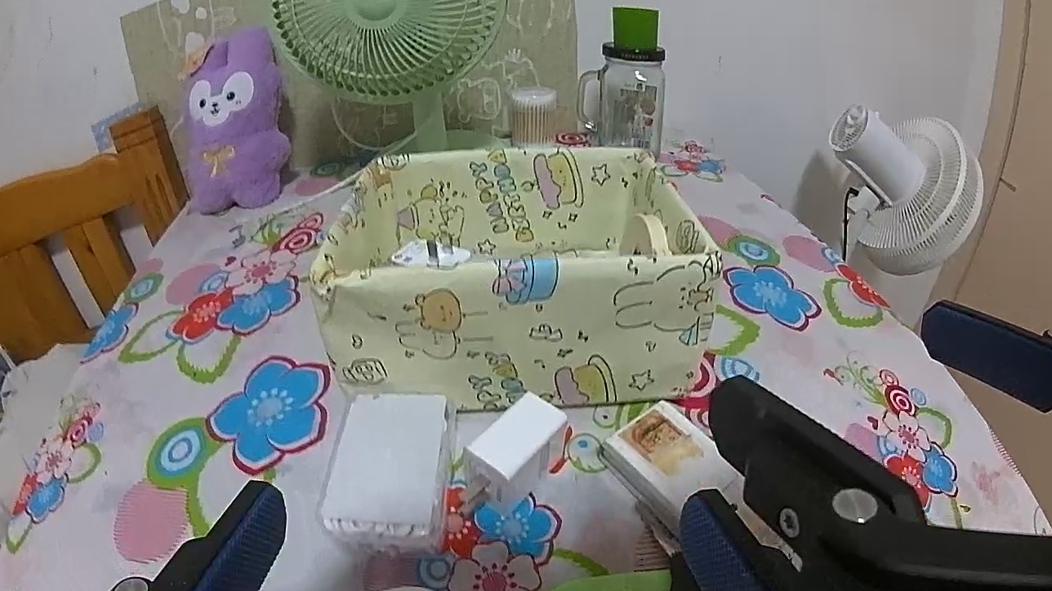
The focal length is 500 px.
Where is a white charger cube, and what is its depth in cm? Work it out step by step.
Position in the image: (515, 450)
Opposite edges: (476, 490), (561, 410)
Span in the image = sqrt((561 - 476)^2 + (490 - 410)^2) = 117 px
Actual span: about 5.4 cm
Depth = focal length * actual span / span in the image = 500 * 5.4 / 117 = 23.1 cm
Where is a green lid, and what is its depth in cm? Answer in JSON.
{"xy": [636, 28], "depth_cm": 44.5}
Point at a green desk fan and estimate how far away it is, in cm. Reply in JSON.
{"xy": [389, 13], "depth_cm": 34.2}
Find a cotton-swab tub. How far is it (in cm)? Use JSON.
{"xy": [533, 113], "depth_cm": 55.3}
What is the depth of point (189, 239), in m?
0.497
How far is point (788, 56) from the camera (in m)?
0.586
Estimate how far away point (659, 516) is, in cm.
21.7
